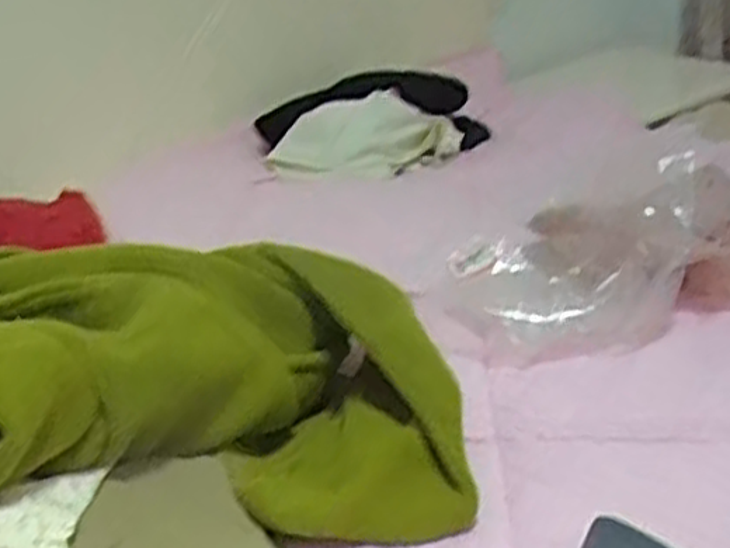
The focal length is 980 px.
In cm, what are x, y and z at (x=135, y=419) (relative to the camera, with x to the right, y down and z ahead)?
(-16.9, 10.7, 71.6)

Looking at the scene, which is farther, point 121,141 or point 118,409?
point 121,141

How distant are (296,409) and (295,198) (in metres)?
0.75

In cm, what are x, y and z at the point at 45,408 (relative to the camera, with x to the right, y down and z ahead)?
(-20.7, 8.7, 62.8)

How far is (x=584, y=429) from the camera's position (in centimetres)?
84.8

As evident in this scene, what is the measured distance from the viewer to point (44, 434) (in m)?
0.63

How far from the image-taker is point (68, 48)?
60.35 inches

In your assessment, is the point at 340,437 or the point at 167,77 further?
the point at 167,77

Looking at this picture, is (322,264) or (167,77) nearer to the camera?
(322,264)

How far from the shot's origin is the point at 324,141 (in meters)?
1.51

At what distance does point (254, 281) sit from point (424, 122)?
704 mm

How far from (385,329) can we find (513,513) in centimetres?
17.7

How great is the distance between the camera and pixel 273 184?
148.0 cm

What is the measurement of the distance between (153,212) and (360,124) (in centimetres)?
37.6

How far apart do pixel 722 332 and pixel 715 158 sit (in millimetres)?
428

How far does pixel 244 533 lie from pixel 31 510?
5.93 inches

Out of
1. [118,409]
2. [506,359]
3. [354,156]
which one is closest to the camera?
[118,409]

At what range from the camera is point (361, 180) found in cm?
149.7

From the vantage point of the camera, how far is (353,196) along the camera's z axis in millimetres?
1511

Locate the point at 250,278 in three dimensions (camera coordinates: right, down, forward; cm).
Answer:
(-9.5, 0.4, 81.0)

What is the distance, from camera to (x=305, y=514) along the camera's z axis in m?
0.76

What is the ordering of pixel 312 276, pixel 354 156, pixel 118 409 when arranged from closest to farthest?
pixel 118 409 → pixel 312 276 → pixel 354 156

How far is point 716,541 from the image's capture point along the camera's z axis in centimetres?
74.5
